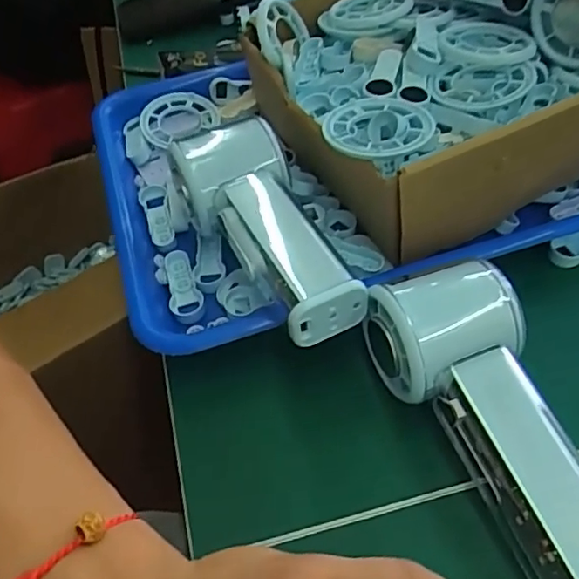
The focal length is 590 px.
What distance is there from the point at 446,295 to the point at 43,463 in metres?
0.18

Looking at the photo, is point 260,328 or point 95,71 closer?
point 260,328

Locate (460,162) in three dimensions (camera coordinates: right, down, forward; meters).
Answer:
(0.082, -0.061, 0.281)

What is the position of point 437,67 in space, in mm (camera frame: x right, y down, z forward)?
(85, -128, 337)

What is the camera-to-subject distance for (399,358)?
0.27 metres

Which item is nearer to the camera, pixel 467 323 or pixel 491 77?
pixel 467 323

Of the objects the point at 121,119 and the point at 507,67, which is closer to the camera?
the point at 507,67

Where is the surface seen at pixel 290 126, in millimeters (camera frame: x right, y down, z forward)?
(1, -102, 365)

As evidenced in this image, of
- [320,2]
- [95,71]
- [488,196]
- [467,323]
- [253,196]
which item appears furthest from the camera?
[95,71]

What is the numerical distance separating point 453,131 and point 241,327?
15.6 centimetres

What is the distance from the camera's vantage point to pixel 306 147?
1.204 ft

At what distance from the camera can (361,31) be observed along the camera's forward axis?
0.37 m

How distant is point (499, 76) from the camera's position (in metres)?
0.33

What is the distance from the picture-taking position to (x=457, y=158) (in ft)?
0.91

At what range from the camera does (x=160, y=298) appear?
33.7 centimetres

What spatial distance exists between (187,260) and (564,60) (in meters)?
0.25

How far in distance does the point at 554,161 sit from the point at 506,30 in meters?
0.09

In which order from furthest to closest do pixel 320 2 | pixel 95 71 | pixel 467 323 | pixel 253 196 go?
pixel 95 71 → pixel 320 2 → pixel 253 196 → pixel 467 323

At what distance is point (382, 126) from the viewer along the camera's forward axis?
12.33 inches

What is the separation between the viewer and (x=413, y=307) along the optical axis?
26.9cm

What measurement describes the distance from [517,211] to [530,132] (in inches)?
2.76

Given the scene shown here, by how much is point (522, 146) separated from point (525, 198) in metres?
0.05

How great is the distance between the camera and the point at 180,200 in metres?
0.38
